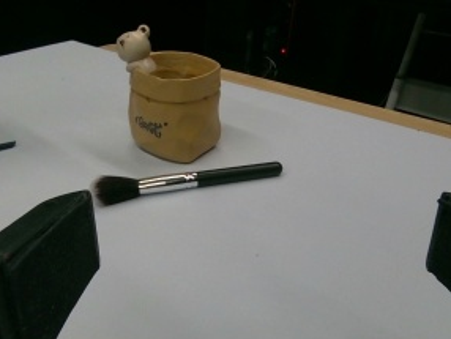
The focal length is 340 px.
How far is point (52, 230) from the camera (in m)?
0.066
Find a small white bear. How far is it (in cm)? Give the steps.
Position in the image: (133, 43)
Edge pixels: (119, 53), (150, 47)
Span in pixels = sqrt((150 - 119)^2 + (53 - 47)^2) = 32 px
Actual span ≈ 2.5 cm
Depth = focal length * actual span / span in pixels = 340 * 2.5 / 32 = 26.6 cm
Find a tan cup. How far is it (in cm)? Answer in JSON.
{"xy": [174, 96], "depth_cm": 26.6}
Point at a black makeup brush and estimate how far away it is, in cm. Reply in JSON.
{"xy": [117, 189], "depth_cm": 25.2}
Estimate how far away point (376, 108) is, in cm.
47.3
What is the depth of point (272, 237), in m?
0.234
